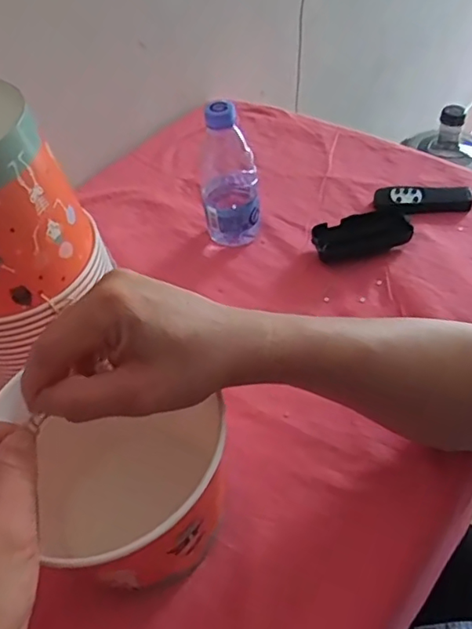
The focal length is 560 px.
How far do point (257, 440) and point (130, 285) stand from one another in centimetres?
22.9

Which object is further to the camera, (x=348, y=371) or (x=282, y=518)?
(x=282, y=518)

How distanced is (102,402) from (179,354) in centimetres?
5.0

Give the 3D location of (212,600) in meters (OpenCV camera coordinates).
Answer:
(-0.018, 0.216, 0.421)

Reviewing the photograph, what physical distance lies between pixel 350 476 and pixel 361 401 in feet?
0.341

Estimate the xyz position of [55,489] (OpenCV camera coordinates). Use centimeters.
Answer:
(-14.5, 14.0, 45.6)

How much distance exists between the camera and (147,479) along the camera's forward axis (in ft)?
1.575

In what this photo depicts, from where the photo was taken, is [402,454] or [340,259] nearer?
[402,454]

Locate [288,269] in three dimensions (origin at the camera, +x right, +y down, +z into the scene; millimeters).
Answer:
(60, -51, 632)

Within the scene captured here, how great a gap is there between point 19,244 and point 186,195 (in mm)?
316

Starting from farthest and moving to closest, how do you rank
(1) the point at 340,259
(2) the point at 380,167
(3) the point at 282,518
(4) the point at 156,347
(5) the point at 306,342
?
(2) the point at 380,167, (1) the point at 340,259, (3) the point at 282,518, (5) the point at 306,342, (4) the point at 156,347

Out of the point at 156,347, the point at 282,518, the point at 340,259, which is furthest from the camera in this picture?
the point at 340,259

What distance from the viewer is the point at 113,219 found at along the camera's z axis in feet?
2.324

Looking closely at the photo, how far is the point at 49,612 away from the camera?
39.3cm

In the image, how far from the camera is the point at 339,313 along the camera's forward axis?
58.3 cm

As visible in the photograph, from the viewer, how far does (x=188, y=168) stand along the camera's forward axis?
753 mm

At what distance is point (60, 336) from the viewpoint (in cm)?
31.9

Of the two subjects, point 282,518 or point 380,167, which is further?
point 380,167

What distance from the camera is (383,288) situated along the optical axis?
1.932 ft

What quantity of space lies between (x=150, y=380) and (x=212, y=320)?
51mm

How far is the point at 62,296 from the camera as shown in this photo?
48.8cm

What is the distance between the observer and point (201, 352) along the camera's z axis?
327 mm

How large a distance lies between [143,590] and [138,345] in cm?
21.1
